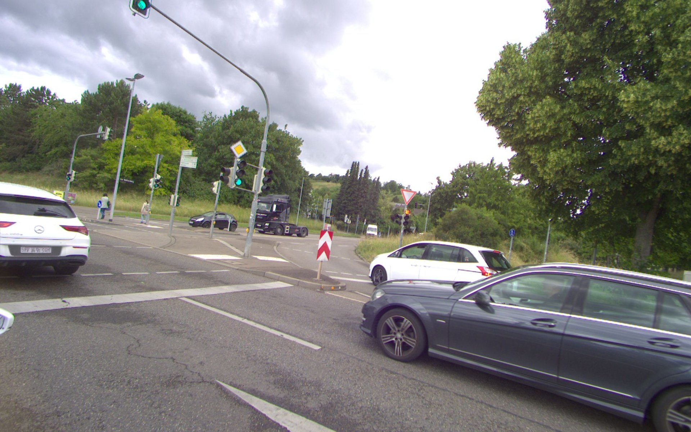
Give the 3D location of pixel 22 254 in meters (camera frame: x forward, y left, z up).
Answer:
(4.89, 4.46, -0.38)

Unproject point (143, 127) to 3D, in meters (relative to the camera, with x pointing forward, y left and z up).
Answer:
(46.79, 26.84, 12.47)

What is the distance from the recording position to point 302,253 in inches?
740

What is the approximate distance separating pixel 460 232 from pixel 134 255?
21493mm

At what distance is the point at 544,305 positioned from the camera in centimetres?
497

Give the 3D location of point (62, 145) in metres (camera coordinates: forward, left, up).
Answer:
(49.70, 39.88, 10.81)

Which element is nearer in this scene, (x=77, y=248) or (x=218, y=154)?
(x=77, y=248)

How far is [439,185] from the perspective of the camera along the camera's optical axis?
147ft

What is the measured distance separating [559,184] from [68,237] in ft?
40.6

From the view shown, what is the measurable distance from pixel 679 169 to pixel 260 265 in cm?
1054

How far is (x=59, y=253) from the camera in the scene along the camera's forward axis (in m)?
5.27

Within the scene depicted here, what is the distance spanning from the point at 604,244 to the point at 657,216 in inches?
95.4

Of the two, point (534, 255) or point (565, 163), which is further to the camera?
point (534, 255)

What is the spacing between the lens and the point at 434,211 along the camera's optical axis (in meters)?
45.4

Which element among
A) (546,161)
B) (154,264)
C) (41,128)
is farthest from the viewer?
(41,128)

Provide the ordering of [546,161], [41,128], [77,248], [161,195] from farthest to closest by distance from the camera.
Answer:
[41,128] → [161,195] → [546,161] → [77,248]

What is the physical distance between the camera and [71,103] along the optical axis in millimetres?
51507

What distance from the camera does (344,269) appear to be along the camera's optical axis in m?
14.5

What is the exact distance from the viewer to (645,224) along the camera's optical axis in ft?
33.7

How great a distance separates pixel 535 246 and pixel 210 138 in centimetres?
4950

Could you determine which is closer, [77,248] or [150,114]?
[77,248]

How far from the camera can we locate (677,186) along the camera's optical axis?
790cm

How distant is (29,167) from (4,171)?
3366mm
